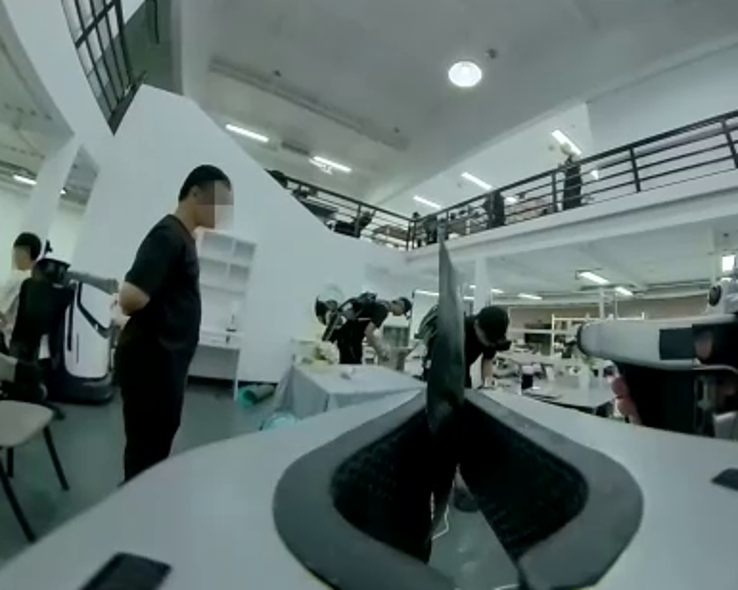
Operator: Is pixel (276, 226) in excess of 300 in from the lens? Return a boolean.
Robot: false
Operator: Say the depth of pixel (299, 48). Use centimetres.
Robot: 511.1
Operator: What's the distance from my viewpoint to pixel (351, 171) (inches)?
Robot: 397.8
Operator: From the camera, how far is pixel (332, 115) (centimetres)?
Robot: 720.7
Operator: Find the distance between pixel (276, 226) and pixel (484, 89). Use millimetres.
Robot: 5314
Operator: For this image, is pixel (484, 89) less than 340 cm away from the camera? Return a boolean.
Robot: false
